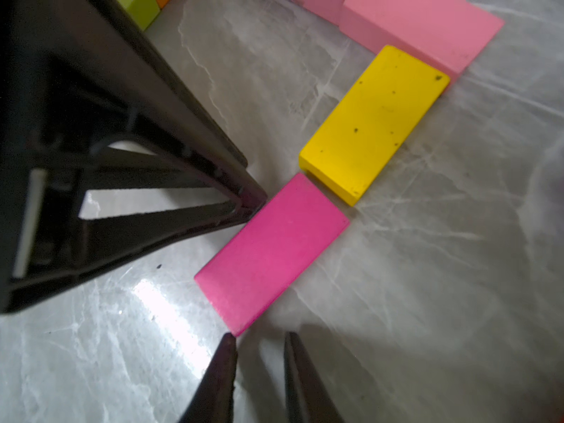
Which one is more distant from the lens: the spot at (261,126) or the spot at (279,258)?
spot at (261,126)

Estimate how far from the lens the spot at (112,288) is. (Unit: cm)
11.0

How far apart are the spot at (188,311) and the spot at (522,243) in real space, point to point? (Unit: cm)
13.9

what depth is the spot at (522,243) at
(Unit: cm)
10.2

Please determine how far apart the spot at (112,288) and the spot at (47,361) are. (Unit: cm)
4.6

How far from the camera would you say the spot at (47,361) is? (Unit: cm)
10.6

From where this photo was taken, how far away is the spot at (397,73)? (Unit: cm)
10.4

From where this photo was taken, how far away is the spot at (188,311)? (Unit: cm)
10.5

